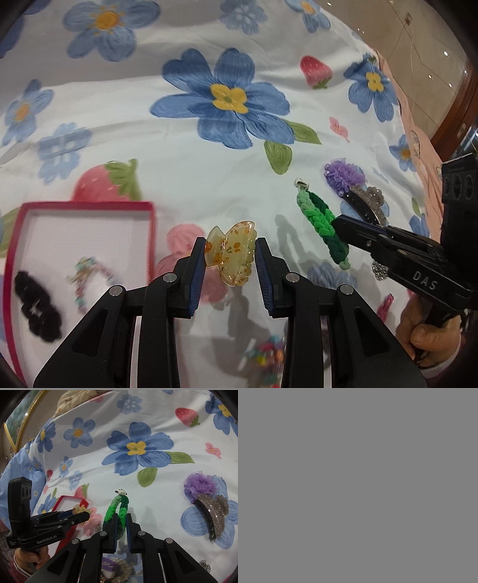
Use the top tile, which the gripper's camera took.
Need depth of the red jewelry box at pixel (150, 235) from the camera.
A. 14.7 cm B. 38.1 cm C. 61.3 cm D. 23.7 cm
A. 14.7 cm
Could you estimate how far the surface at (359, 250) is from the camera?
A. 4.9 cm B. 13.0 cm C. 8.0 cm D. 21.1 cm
D. 21.1 cm
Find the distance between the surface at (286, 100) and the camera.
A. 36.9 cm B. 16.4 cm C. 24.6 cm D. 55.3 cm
A. 36.9 cm
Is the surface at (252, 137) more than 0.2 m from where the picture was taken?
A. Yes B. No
A. Yes
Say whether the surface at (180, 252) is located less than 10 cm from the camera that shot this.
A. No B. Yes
A. No
